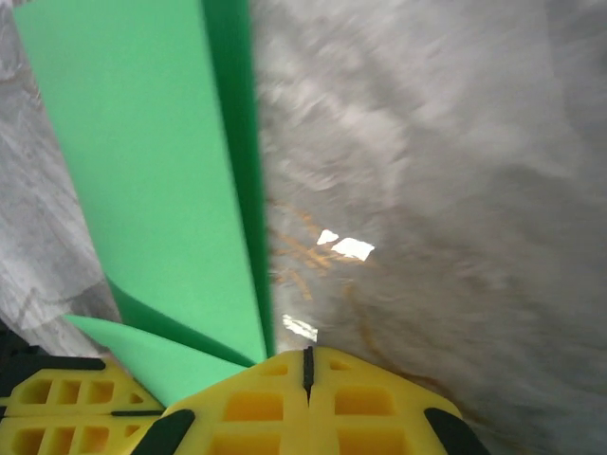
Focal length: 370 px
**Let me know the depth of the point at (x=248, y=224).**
roughly 9.4 cm

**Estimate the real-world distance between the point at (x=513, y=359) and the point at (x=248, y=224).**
roughly 6.3 cm

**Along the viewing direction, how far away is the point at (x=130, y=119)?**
roughly 10.7 cm

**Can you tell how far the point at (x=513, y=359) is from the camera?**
roughly 6.2 cm

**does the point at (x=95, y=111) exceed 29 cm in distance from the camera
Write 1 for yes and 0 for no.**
0

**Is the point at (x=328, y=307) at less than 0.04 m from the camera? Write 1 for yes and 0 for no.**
0

